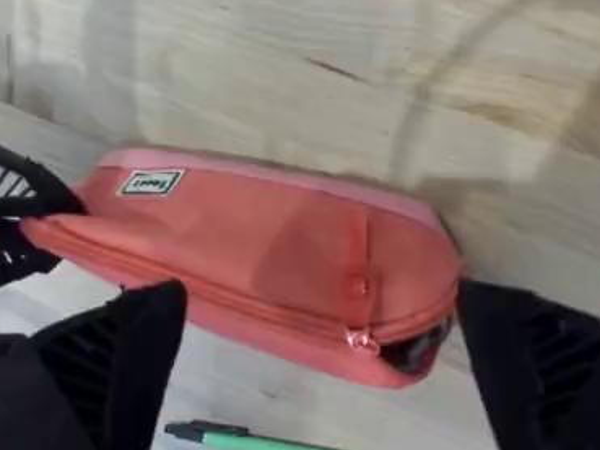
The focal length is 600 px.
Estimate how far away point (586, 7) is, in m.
0.267
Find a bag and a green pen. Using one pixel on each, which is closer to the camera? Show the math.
Bag: at (313, 259), depth ≈ 27.8 cm
Green pen: at (225, 437), depth ≈ 40.7 cm
Depths: 27.8 < 40.7
Closer to the camera: bag
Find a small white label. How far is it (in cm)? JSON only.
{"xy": [150, 182], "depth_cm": 32.5}
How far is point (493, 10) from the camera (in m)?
0.280
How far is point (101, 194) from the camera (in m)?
0.330
